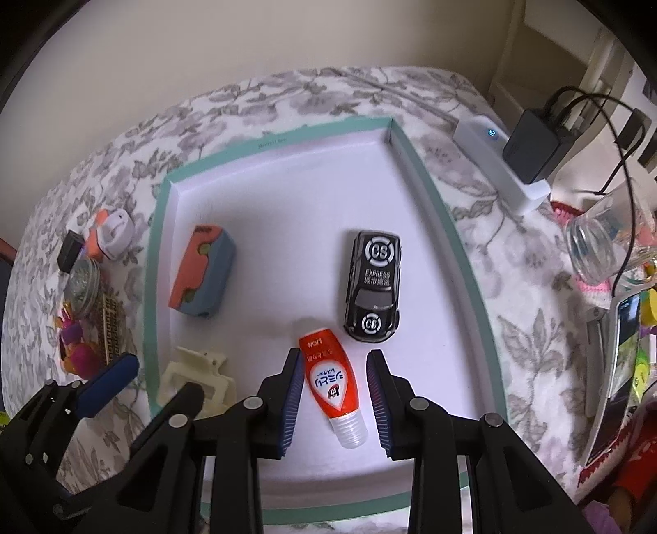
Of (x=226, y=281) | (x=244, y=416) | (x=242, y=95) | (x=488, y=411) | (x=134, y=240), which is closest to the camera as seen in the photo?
(x=244, y=416)

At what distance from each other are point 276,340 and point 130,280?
17.3cm

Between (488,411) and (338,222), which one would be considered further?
(338,222)

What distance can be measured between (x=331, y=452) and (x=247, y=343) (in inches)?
3.74

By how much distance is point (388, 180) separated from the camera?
0.20 meters

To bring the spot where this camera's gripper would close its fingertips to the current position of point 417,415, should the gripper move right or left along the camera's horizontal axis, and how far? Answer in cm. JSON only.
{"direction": "right", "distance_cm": 2.6}

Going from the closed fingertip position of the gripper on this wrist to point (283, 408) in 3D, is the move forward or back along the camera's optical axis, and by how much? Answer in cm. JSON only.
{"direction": "back", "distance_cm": 5.0}

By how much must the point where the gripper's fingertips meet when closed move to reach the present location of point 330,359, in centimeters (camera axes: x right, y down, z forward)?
(-0.3, 0.3, 1.2)

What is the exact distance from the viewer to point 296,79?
277mm

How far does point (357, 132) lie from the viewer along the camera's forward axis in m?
0.20

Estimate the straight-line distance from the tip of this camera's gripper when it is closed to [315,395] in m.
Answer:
0.03

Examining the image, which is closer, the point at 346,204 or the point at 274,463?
the point at 274,463

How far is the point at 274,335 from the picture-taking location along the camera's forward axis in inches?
6.63

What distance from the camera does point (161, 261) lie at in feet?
0.59

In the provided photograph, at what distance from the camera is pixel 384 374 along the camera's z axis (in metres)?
0.10

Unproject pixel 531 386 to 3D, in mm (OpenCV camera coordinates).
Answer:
(157, 76, 142)

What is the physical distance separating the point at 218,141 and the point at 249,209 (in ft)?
0.43

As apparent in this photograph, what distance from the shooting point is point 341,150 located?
216mm

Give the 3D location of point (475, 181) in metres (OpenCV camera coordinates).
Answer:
(0.138, -0.104, 0.200)

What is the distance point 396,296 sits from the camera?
0.482 ft

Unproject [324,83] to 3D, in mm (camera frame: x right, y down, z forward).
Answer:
(-12, -288, 266)

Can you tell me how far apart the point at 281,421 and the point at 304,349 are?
71 mm

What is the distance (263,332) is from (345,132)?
7.46 inches

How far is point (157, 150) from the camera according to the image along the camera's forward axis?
10.05 inches

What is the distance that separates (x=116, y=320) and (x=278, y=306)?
0.596 ft

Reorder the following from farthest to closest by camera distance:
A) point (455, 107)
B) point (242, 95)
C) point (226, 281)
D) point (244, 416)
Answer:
point (242, 95), point (455, 107), point (226, 281), point (244, 416)
